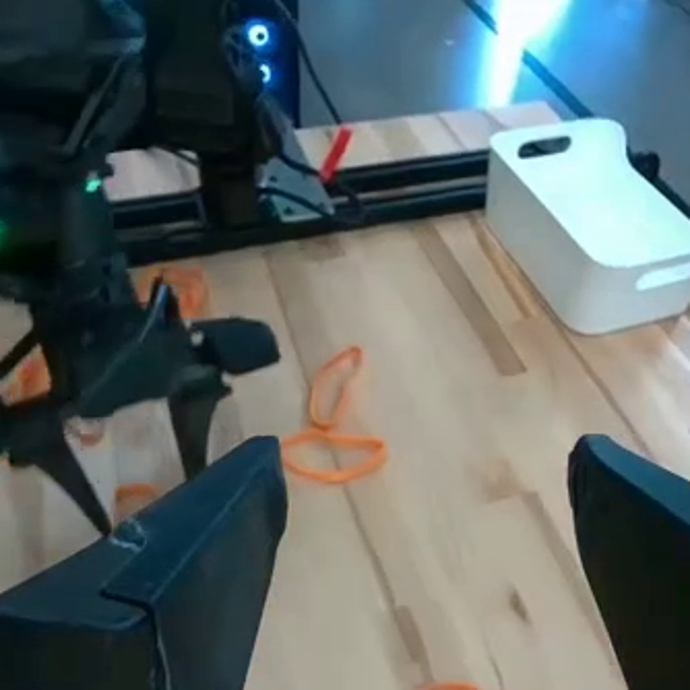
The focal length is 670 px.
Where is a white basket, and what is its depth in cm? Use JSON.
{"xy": [618, 259], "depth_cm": 49.5}
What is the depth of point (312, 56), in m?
2.83
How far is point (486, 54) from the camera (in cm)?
293.2
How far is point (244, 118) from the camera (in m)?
0.50
